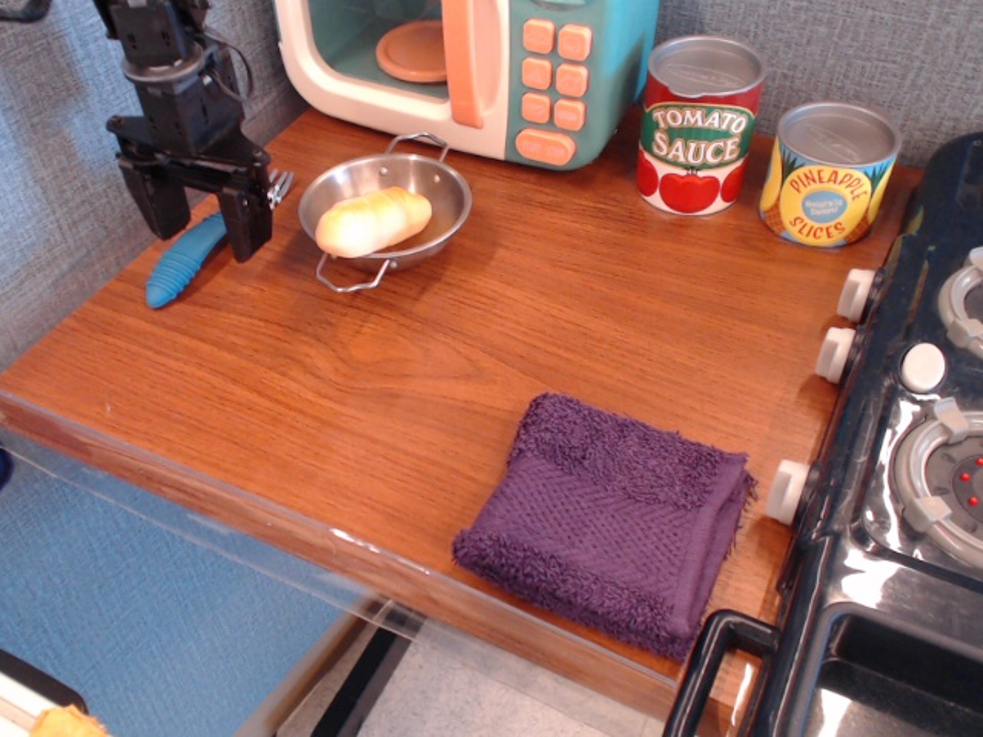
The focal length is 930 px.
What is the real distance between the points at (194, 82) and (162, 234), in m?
0.10
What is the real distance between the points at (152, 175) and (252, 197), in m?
0.07
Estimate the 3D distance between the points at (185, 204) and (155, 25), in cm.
13.0
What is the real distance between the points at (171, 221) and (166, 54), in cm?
11.7
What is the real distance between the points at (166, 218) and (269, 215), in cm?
6.6
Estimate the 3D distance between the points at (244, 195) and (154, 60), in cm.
7.7
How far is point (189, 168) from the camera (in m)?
0.51
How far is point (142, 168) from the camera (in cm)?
51.0
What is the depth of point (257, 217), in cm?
52.1
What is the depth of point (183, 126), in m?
0.47
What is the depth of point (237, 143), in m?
0.49
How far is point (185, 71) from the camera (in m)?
0.46
